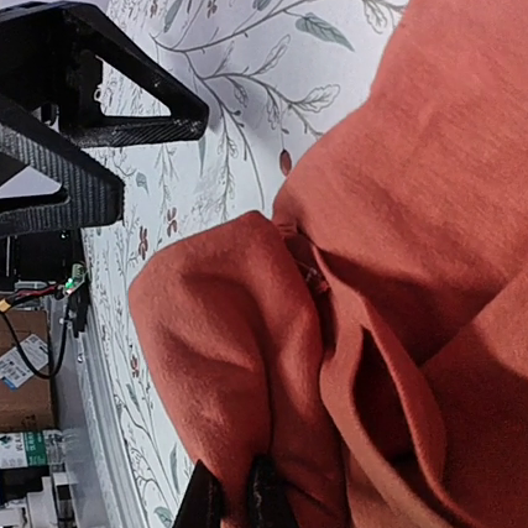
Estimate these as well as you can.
Before grasping the cloth at 487,360, what lateral and vertical alignment move is needed, in cm? Roughly is fine. -> 4 cm to the right and 5 cm up in the gripper frame.
